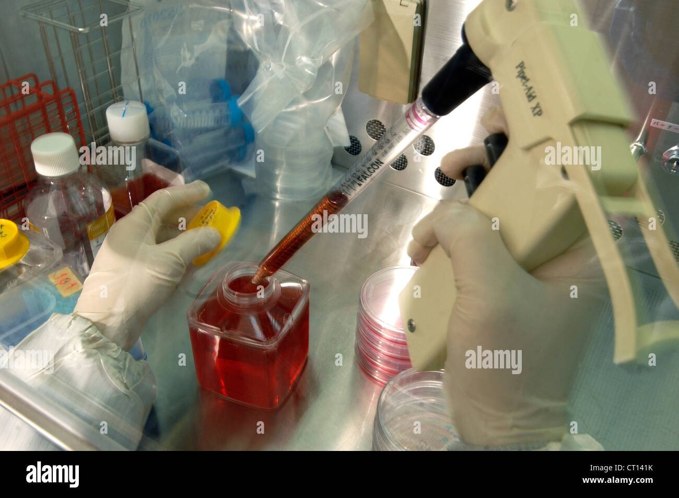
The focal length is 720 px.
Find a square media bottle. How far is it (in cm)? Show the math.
Location: (250, 335)
Edges: (248, 263), (252, 405)
Apparent size = √((252 - 248)² + (405 - 263)²) = 142 px
Real size ≈ 10.5 cm
Distance from the camera = focal length × real size / apparent size = 720 × 10.5 / 142 = 53.2 cm
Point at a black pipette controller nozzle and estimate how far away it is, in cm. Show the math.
Location: (455, 81)
Edges: (429, 111), (477, 57)
Apparent size = √((477 - 429)² + (111 - 57)²) = 72 px
Real size ≈ 4.3 cm
Distance from the camera = focal length × real size / apparent size = 720 × 4.3 / 72 = 43.0 cm
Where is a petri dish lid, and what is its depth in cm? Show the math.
Location: (413, 409)
Edges: (400, 372), (427, 450)
Apparent size = √((427 - 400)² + (450 - 372)²) = 83 px
Real size ≈ 5.4 cm
Distance from the camera = focal length × real size / apparent size = 720 × 5.4 / 83 = 46.8 cm
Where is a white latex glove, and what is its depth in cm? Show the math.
Location: (508, 321)
Edges: (484, 117), (536, 441)
Apparent size = √((536 - 484)² + (441 - 117)²) = 328 px
Real size ≈ 17.5 cm
Distance from the camera = focal length × real size / apparent size = 720 × 17.5 / 328 = 38.4 cm
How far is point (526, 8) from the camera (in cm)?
37.9
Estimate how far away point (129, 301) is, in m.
0.54
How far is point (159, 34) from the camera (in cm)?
72.1
